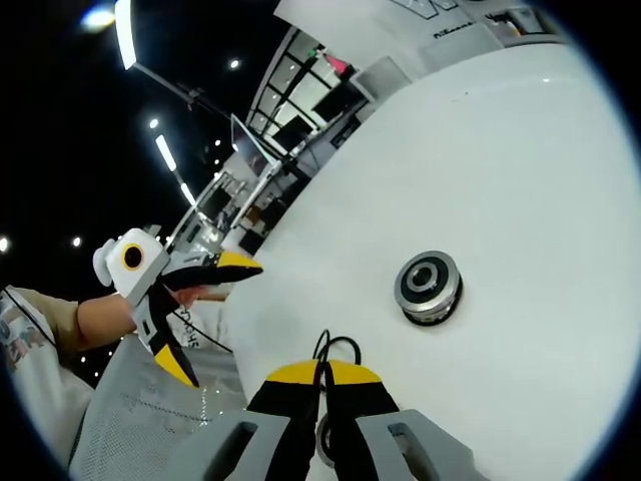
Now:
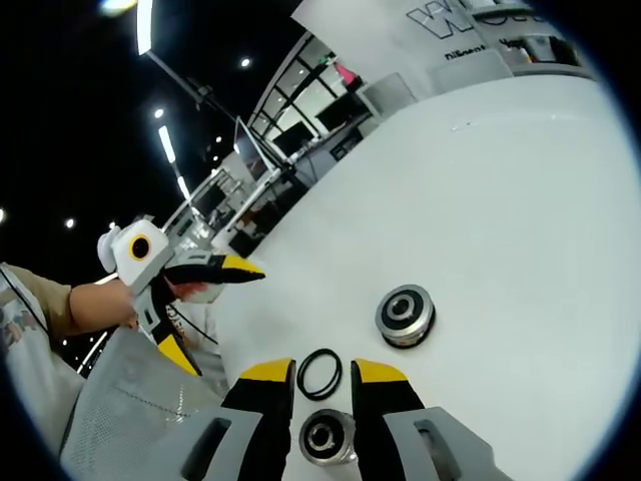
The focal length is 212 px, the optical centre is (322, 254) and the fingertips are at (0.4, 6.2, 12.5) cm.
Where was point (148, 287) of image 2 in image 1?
[146, 296]
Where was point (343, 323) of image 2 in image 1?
[358, 304]
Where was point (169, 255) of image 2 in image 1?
[165, 261]
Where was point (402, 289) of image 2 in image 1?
[421, 257]
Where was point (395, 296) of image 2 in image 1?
[414, 265]
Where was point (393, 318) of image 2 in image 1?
[414, 290]
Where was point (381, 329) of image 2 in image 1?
[401, 304]
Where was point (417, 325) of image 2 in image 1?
[442, 296]
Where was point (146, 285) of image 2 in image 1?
[144, 294]
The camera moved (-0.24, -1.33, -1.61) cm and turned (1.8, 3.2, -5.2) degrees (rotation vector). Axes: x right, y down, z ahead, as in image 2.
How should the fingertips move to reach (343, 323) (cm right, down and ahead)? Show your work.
Same point in image 1: (358, 304)
Lens distortion: small
Without the rotation = (358, 304) rotated by (-1.8, -3.2, 5.2) degrees = (341, 313)
Disparity in y = 313 − 323 = -10 px
Pixels from centre = 313 − 254 = 59 px
Depth = (focal length × move down − pixels from centre × move ahead) / disparity = (212 × (-1.33) − 59 × (-1.61)) / (-10) = (-281.96 − (-94.99)) / (-10) = -186.97 / (-10) = 18.7 cm
Right of the camera ≈ 1.9 cm
Down from the camera ≈ 6.3 cm
Offset = (right, down, depth) − fingertips = (1.9, 6.3, 18.7) − (0.4, 6.2, 12.5) = (1.5, 0.1, 6.2) cm
Between the fingers? no
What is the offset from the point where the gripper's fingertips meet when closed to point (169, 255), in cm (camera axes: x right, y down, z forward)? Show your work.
Same point in image 1: (165, 261)
Lens distortion: too large to triangulate
Depth ≈ 20.8 cm
Right of the camera ≈ -18.5 cm
Down from the camera ≈ 0.0 cm
Offset = (right, down, depth) − fingertips = (-18.5, 0.0, 20.8) − (0.4, 6.2, 12.5) = (-18.9, -6.2, 8.3) cm
Between the fingers? no
